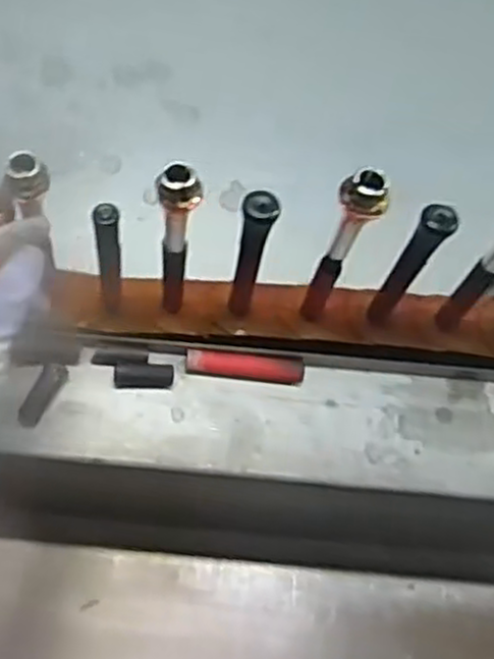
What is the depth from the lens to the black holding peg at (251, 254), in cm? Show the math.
Edges: (262, 190), (245, 317)
Real size across the view: about 8.8 cm
Size in the image = sqrt((262 - 245)^2 + (317 - 190)^2) = 128 px
Focal length: about 760 px
Distance = focal length * real size / size in the image = 760 * 8.8 / 128 = 52.3 cm
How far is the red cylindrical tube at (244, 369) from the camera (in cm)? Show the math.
Edges: (184, 360), (304, 372)
Real size across the view: about 9.3 cm
Size in the image = sqrt((304 - 184)^2 + (372 - 360)^2) = 121 px
Distance = focal length * real size / size in the image = 760 * 9.3 / 121 = 58.4 cm
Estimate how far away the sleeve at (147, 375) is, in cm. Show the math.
Edges: (112, 376), (174, 375)
Real size across the view: about 4.8 cm
Size in the image = sqrt((174 - 112)^2 + (376 - 375)^2) = 62 px
Distance = focal length * real size / size in the image = 760 * 4.8 / 62 = 58.8 cm
